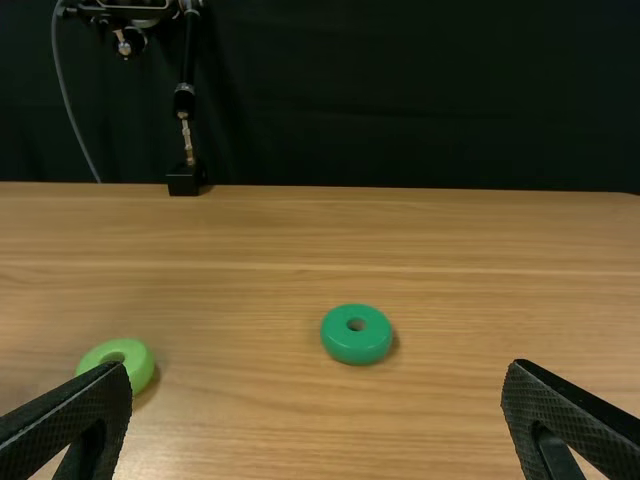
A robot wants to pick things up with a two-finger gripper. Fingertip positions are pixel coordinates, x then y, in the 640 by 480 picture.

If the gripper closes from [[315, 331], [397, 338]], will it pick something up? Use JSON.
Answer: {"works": true}

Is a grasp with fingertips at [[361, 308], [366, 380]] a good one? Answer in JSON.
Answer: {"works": true}

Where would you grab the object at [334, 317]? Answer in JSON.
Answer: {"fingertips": [[308, 335], [404, 344]]}

